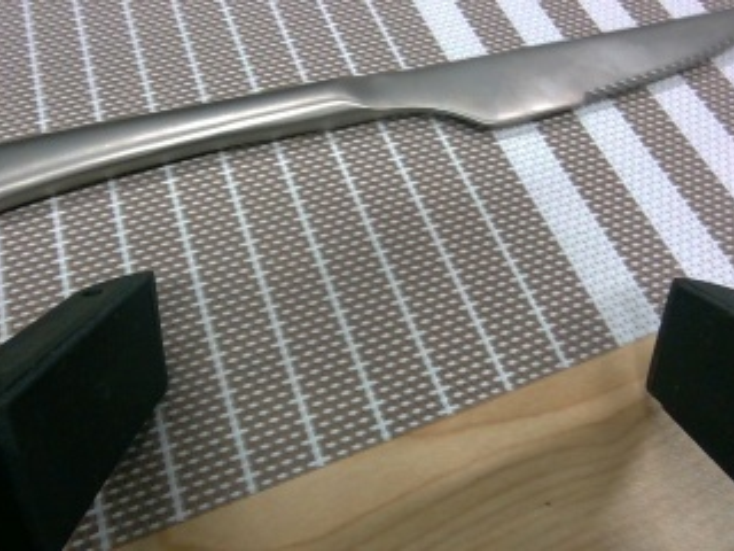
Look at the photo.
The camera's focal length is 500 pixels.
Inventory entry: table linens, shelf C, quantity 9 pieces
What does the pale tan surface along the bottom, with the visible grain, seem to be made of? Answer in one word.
Wood
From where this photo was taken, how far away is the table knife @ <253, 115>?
~11.4 centimeters
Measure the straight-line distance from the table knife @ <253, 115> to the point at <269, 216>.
~2.4 centimeters
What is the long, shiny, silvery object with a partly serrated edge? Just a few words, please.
A table knife
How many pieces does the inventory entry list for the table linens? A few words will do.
9 pieces
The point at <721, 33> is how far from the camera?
~13.2 centimeters
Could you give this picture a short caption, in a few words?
Knife on a striped placemat
